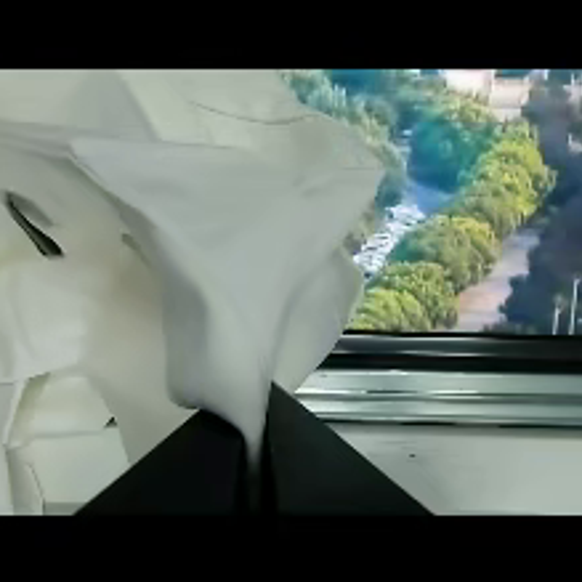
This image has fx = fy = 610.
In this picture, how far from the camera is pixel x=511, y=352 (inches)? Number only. 16.9
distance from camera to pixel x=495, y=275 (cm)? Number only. 41.4
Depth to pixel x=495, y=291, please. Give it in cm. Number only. 41.6
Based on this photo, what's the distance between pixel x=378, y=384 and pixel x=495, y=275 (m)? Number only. 0.107
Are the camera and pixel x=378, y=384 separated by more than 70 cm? No
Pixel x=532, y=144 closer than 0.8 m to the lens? Yes
